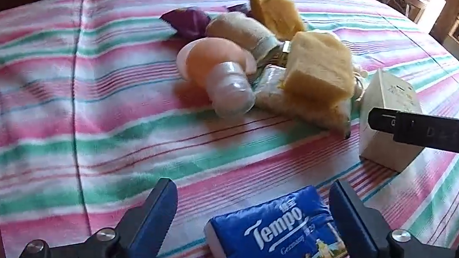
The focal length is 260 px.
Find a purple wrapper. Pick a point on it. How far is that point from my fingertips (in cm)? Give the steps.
Where the fingertips would meet: pixel (252, 178), depth ≈ 13.1 cm
Purple wrapper: pixel (186, 21), depth ≈ 27.6 cm
Forward = object depth - fingertip depth = 27.6 - 13.1 = 14.5 cm
Right of the fingertips ≈ -7.4 cm
Down from the fingertips ≈ -13.3 cm
Total distance = √(forward² + right² + down²) = √(14.5² + (-7.4)² + (-13.3)²) = 21.0 cm
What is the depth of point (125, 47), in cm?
26.1
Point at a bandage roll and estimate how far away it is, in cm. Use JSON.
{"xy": [241, 30], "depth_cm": 27.1}
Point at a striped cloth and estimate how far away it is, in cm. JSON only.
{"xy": [87, 111], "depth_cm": 19.3}
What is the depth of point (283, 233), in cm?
12.5
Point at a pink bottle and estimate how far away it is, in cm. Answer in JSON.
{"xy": [224, 77], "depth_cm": 21.3}
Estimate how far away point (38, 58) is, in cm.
21.1
